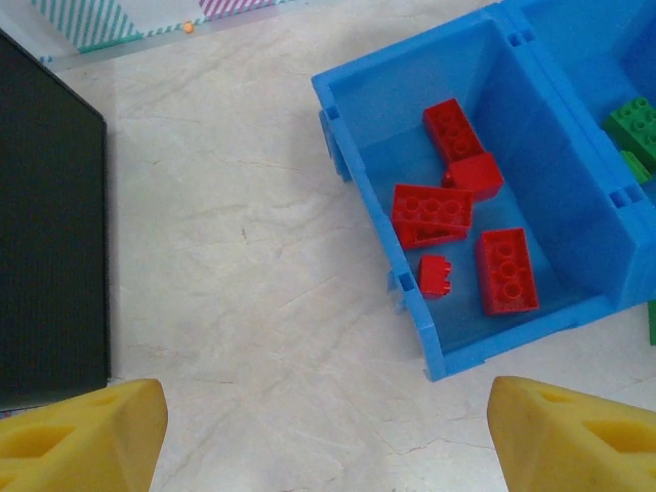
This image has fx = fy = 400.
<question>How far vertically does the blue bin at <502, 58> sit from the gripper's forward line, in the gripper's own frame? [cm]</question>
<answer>6.8 centimeters up.</answer>
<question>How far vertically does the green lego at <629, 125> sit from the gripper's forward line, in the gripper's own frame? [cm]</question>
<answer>1.4 centimeters up.</answer>
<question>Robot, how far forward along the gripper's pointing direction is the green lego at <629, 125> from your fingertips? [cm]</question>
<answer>29.6 centimeters.</answer>
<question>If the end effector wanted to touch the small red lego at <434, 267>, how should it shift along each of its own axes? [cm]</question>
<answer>9.2 centimeters to the right; 8.7 centimeters down; 22.2 centimeters forward.</answer>
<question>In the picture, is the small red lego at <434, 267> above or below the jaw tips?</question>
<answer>Above.</answer>
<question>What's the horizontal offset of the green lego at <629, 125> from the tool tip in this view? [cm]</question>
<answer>27.3 centimeters to the right.</answer>
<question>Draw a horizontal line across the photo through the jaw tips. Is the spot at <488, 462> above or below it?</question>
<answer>Below.</answer>
